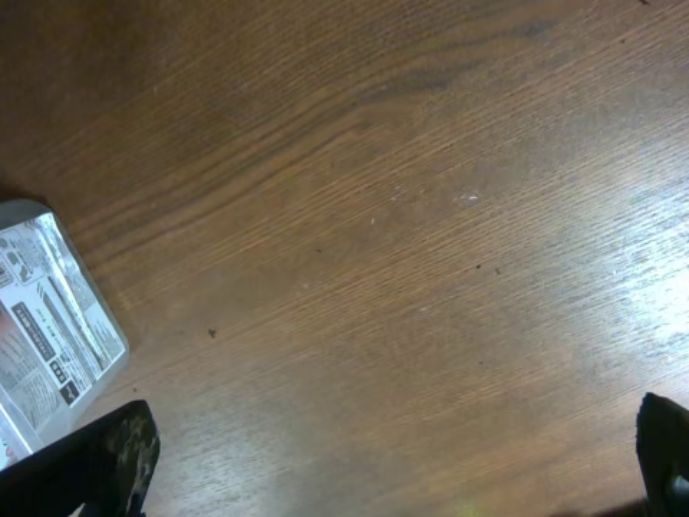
[request] Would the gripper have to move left or right to meet the label at pixel column 72, row 343?
[reply] left
[request] 22 centimeters forward along the gripper axis — would that still leave it short of the container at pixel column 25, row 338? (Y/N)
[reply] N
[request] Please estimate how far the label at pixel column 72, row 343 lies ahead of the gripper tips along its pointing axis.
[reply] 12.0 centimeters
[request] I'm aiming for the container: left or right from here?
[reply] left
